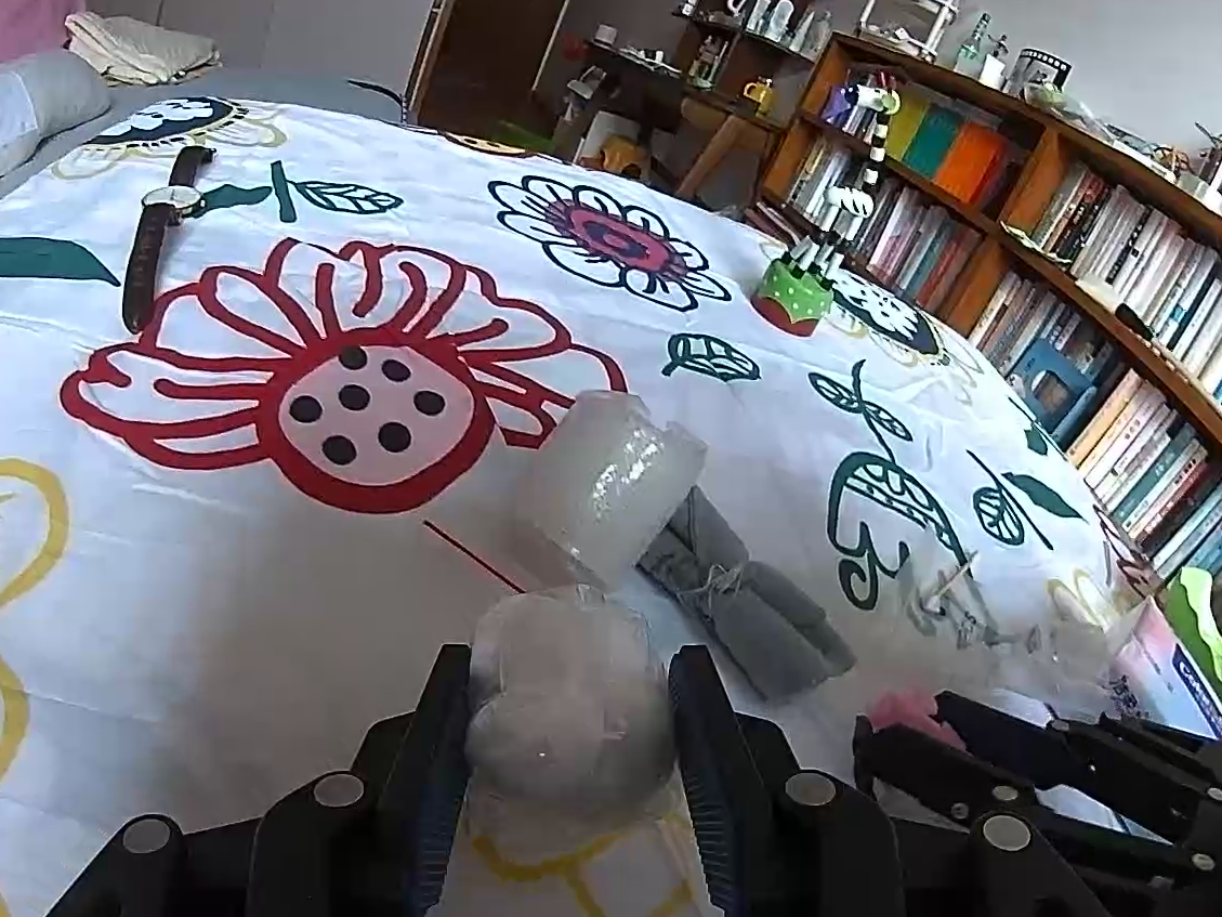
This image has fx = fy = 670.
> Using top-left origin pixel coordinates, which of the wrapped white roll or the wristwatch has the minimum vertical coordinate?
the wristwatch
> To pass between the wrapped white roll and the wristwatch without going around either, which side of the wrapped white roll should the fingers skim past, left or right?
left
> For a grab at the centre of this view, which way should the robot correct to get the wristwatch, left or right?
left
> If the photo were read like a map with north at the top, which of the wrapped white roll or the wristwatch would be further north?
the wristwatch
